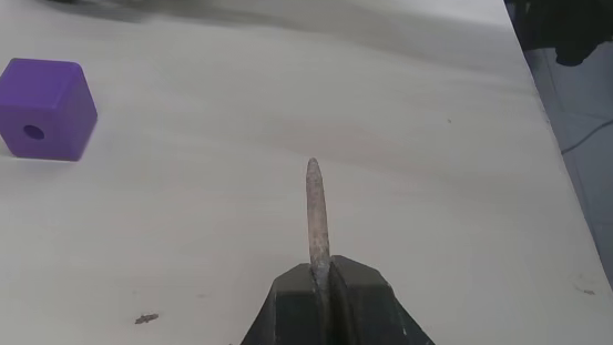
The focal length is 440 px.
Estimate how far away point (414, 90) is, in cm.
22.7
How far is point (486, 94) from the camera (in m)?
0.228
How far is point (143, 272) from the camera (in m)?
0.150
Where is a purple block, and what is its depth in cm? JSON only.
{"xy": [40, 105], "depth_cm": 15.8}
